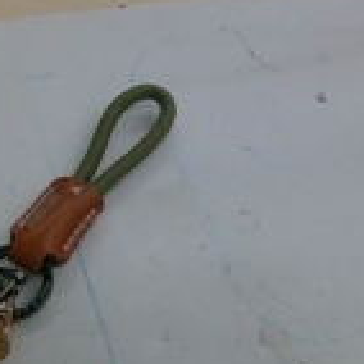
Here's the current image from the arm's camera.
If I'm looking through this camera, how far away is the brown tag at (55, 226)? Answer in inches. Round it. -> 8 in
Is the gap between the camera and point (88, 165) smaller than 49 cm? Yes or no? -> yes
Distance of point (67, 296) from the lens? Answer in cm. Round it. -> 21 cm
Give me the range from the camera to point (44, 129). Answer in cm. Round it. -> 25 cm
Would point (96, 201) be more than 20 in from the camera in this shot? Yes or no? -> no
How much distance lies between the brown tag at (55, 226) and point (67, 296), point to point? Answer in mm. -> 25 mm
